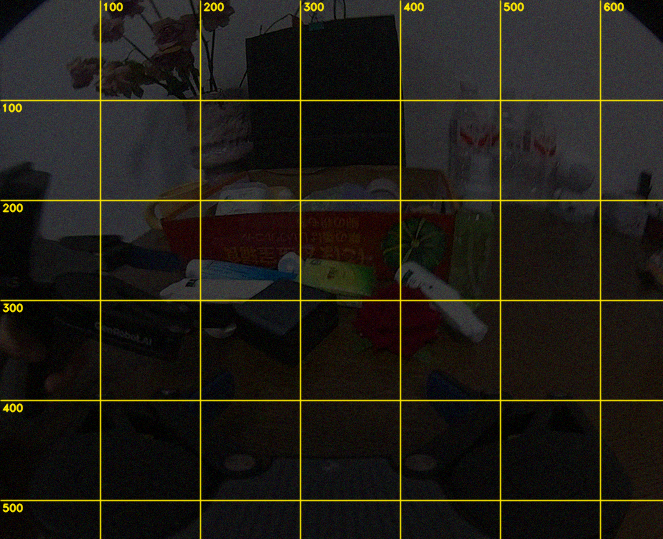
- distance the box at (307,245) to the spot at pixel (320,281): 52mm.
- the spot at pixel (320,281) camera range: 253mm.
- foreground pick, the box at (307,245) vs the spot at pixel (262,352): The spot at pixel (262,352).
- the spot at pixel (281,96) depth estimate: 407mm.
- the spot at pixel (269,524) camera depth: 39mm.
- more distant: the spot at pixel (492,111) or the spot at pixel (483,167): The spot at pixel (492,111).
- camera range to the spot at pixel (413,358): 206mm.
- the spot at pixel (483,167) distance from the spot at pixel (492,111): 369mm.
